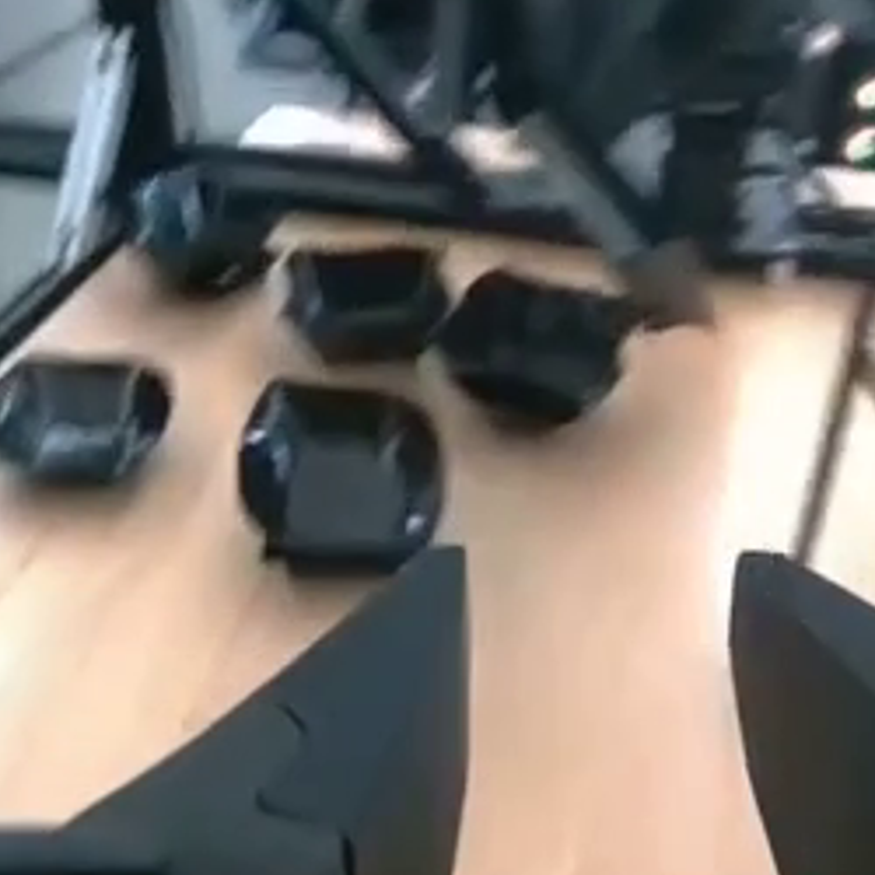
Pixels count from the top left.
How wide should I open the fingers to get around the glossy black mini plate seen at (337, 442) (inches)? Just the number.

3.5

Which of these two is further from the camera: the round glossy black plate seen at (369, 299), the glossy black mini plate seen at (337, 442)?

round glossy black plate

